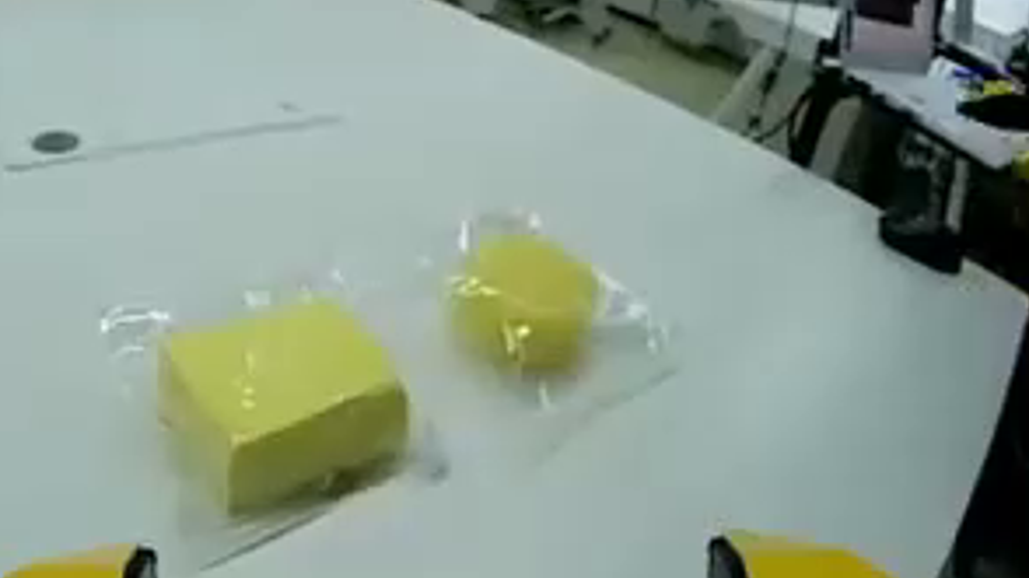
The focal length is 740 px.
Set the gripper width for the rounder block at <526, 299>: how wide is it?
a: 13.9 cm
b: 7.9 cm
b: 7.9 cm
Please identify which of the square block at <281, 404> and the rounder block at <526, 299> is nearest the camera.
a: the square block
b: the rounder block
a: the square block
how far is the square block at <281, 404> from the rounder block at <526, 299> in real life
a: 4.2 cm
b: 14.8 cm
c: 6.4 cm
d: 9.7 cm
b: 14.8 cm
